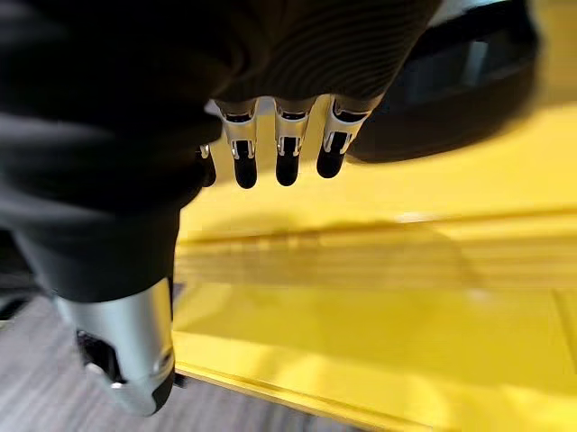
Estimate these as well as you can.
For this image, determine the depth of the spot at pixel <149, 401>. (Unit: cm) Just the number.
8.7
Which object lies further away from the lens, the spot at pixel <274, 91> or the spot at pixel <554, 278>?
spot at pixel <554, 278>
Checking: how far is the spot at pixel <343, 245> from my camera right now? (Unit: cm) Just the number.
18.7
